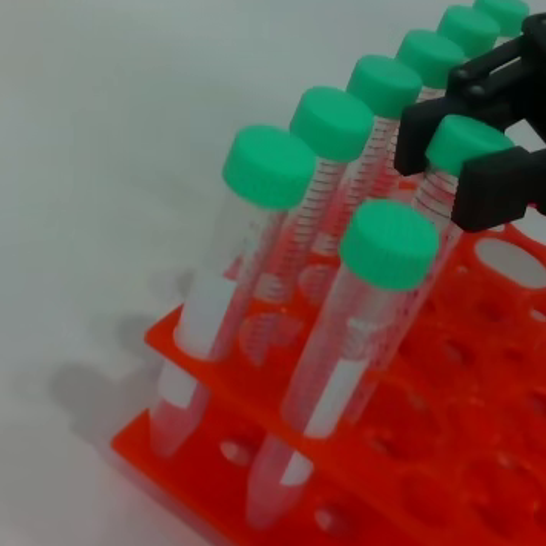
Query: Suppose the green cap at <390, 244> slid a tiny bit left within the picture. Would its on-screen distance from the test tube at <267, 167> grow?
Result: no
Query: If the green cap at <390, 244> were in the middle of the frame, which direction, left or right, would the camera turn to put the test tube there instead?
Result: left
